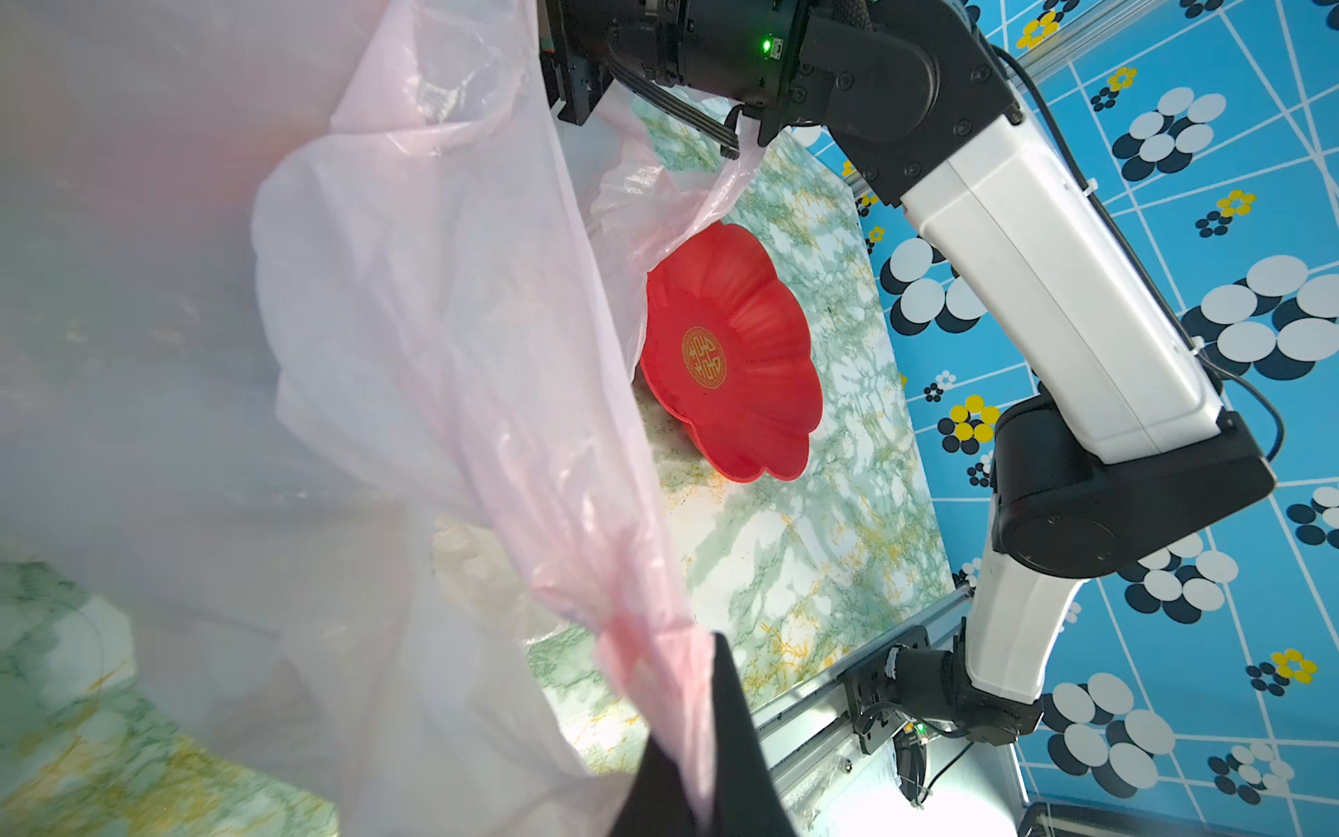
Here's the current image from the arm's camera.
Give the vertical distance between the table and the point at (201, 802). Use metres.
~0.000 m.
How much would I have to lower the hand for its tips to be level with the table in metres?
~0.216 m.
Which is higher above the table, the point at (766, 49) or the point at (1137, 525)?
The point at (1137, 525).
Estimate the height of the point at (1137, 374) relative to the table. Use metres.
~0.292 m.
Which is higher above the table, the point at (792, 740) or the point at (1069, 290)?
The point at (1069, 290).
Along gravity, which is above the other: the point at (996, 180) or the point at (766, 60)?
The point at (996, 180).
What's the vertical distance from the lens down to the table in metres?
~0.294 m.
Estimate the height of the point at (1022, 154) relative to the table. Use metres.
~0.285 m.
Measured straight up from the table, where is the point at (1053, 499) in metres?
~0.238 m.
